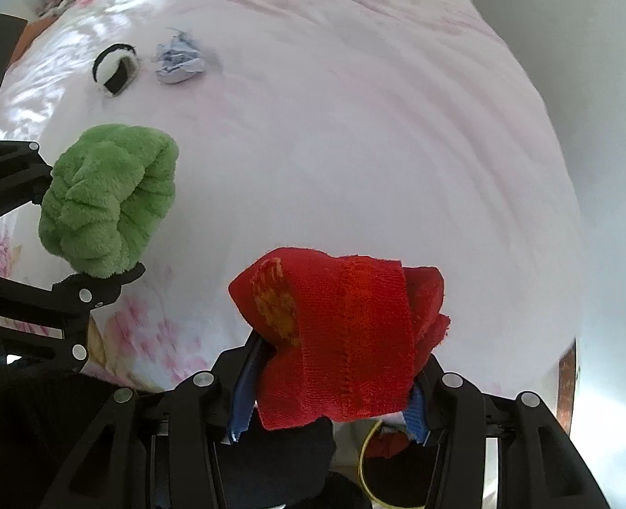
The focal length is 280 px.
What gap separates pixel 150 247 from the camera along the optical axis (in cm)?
18.2

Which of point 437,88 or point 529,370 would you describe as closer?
point 529,370

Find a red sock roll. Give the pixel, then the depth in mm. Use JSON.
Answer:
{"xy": [338, 342], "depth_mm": 76}

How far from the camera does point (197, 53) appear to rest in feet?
0.764

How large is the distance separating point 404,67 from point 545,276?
24.0cm

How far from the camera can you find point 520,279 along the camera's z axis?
0.168 m

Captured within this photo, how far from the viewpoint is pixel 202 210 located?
192 millimetres

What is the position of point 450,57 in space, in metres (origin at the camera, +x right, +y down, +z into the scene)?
(0.153, -0.227, 0.236)

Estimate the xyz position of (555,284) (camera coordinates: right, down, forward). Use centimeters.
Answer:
(20.0, 2.4, 16.9)

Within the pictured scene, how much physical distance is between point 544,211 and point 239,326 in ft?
0.838

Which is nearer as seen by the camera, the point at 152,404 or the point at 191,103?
the point at 152,404

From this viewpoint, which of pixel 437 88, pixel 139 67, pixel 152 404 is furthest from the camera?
pixel 139 67

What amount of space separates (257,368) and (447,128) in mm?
229

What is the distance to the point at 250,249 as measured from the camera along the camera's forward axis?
0.182 meters

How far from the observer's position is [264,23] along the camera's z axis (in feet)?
0.892

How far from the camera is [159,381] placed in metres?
0.164

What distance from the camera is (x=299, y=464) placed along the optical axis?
0.188 m

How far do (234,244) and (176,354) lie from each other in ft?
0.279
